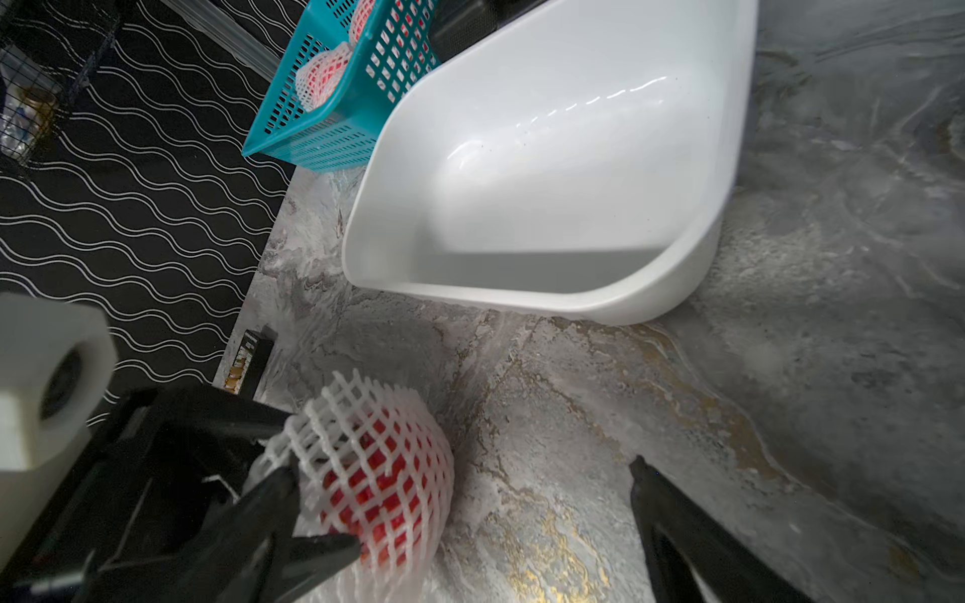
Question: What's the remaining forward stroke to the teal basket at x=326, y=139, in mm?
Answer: About 321 mm

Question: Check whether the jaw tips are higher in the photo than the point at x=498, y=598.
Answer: Yes

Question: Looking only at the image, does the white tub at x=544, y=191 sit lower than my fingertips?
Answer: No

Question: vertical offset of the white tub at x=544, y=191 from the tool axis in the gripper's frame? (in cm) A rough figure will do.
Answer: 4 cm up

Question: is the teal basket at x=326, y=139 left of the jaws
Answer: Yes

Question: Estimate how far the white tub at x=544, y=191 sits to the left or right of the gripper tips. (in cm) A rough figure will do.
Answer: 5 cm right

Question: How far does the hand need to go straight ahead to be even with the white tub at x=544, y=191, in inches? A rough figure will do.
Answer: About 7 in

